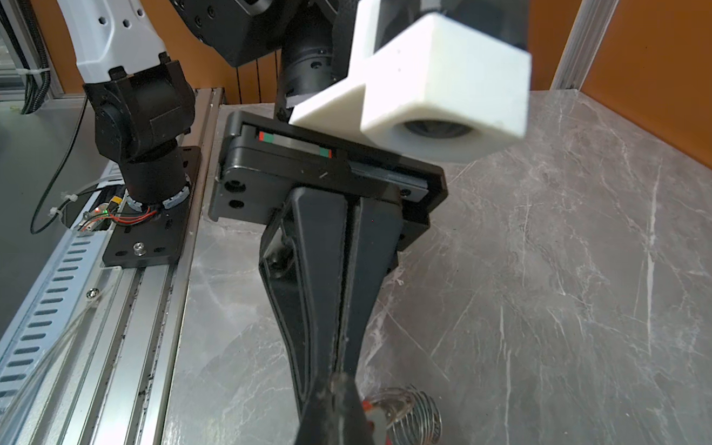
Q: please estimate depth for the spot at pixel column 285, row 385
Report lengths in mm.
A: approx. 279 mm
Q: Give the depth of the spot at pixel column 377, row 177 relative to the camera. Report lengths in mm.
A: approx. 158 mm
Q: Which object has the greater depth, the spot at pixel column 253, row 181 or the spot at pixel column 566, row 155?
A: the spot at pixel column 566, row 155
